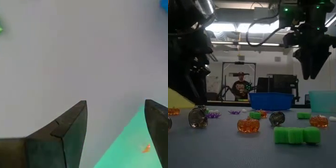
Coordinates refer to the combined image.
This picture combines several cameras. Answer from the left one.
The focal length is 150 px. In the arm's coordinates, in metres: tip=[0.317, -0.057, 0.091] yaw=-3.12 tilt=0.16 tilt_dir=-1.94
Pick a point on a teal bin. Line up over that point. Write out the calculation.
Teal bin: pixel (132, 140)
Spot straight below the gripper: (105, 83)
Error right in the image ~ 0.043 m
Error up in the image ~ -0.089 m
Image right, in the arm's axes = (cos(yaw), sin(yaw)) = (cos(-3.12), sin(-3.12)) = (-1.000, -0.022)
Image up, in the arm's axes = (-sin(yaw), cos(yaw)) = (0.022, -1.000)
Move = error right * image right + error up * image up = 0.043 * (-1.000, -0.022) + (-0.089) * (0.022, -1.000) = (-0.045, 0.088) m
New position = tip + move = (0.317, -0.057) + (-0.045, 0.088) = (0.272, 0.031) m
Distance to move = sqrt((-0.045)**2 + 0.088**2) = 0.099 m
Lined up before moving (within 0.02 m)? 0.099 >= 0.02, so no
